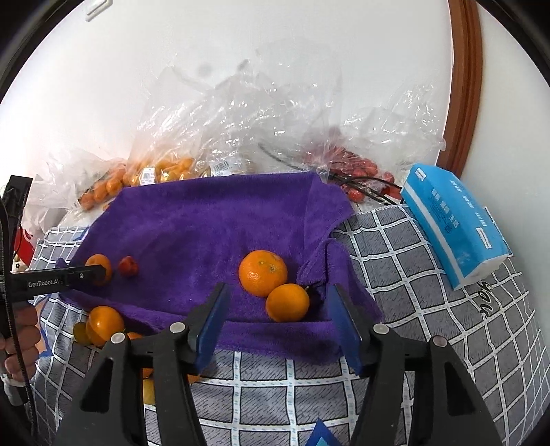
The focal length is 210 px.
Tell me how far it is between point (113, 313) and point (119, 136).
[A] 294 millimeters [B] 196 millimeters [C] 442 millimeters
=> [C]
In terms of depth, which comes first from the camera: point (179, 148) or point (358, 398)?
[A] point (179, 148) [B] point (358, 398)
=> [B]
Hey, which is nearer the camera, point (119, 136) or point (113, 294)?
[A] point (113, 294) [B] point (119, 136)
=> [A]
